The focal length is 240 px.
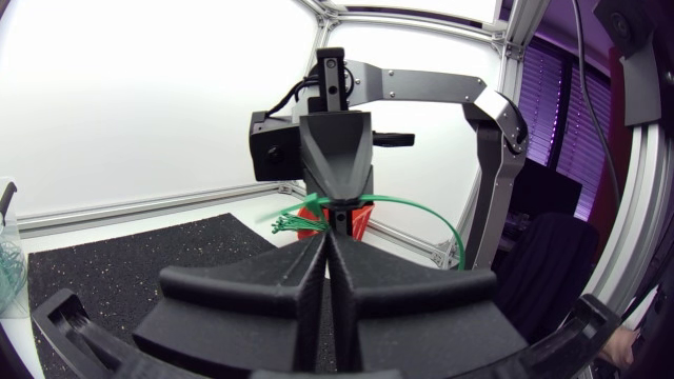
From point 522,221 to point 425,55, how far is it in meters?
1.411

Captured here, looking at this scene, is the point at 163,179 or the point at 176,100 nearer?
the point at 176,100

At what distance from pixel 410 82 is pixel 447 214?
23.97 inches

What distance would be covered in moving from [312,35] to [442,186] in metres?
0.757

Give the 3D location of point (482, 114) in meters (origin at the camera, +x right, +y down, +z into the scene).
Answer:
(0.204, -0.075, 0.258)

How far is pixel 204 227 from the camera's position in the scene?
0.535 meters

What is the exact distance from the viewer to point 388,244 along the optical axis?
753 millimetres

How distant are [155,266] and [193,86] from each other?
460mm

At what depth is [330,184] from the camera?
0.106m

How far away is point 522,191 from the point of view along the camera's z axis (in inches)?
50.09

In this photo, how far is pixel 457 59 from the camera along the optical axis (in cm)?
64.6

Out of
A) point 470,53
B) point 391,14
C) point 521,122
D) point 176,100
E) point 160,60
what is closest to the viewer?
point 521,122

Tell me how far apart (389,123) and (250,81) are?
1.598 feet

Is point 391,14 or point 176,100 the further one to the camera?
point 391,14

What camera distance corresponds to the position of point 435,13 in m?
0.603

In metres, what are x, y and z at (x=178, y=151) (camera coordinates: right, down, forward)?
(-0.417, -0.058, 0.577)

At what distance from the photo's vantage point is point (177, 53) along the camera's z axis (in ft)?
1.518

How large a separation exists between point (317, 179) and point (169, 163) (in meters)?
0.615

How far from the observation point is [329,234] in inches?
4.03

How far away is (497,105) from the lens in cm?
23.9

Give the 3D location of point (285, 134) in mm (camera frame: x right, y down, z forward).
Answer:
(-34, -32, 196)

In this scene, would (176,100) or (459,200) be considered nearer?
(176,100)

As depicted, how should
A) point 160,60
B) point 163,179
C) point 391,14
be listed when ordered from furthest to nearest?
point 391,14
point 163,179
point 160,60
